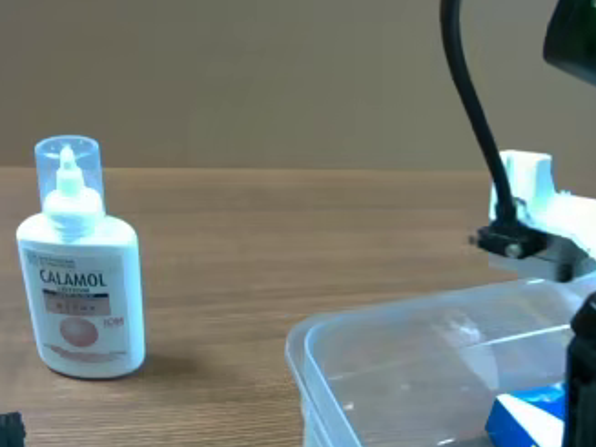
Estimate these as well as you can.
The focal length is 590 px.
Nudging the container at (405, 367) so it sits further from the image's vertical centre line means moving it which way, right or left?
right
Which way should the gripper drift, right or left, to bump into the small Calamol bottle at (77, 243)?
left
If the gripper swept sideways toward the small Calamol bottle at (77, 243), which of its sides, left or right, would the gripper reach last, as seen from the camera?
left
